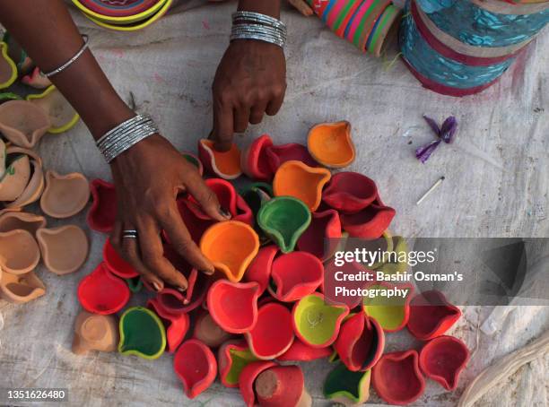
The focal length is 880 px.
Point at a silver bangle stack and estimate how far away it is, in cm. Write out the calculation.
Position in the image: (126, 136)
Edges: (100, 151), (152, 120)
Size in pixels = √((152 - 100)² + (151 - 120)²) = 61 px
True size ≈ 6.4 cm
Distance = focal length · true size / size in pixels = 880 · 6.4 / 61 = 92.3 cm
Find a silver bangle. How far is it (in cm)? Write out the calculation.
Position in the image: (70, 60)
Edges: (47, 77), (87, 42)
Size in pixels = √((87 - 47)² + (77 - 42)²) = 53 px
True size ≈ 5.8 cm
Distance = focal length · true size / size in pixels = 880 · 5.8 / 53 = 96.3 cm
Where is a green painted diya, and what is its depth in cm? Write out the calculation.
Position in the image: (283, 220)
Edges: (278, 196), (291, 251)
Size in pixels = √((291 - 278)² + (251 - 196)²) = 57 px
True size ≈ 6.5 cm
Distance = focal length · true size / size in pixels = 880 · 6.5 / 57 = 100.4 cm
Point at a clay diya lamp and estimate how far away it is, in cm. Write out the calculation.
Position in the image: (195, 367)
Edges: (192, 339), (197, 394)
Size in pixels = √((197 - 192)² + (394 - 339)²) = 55 px
True size ≈ 6.4 cm
Distance = focal length · true size / size in pixels = 880 · 6.4 / 55 = 102.4 cm
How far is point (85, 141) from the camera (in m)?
1.11
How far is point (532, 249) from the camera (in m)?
1.06
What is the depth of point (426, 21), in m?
1.03
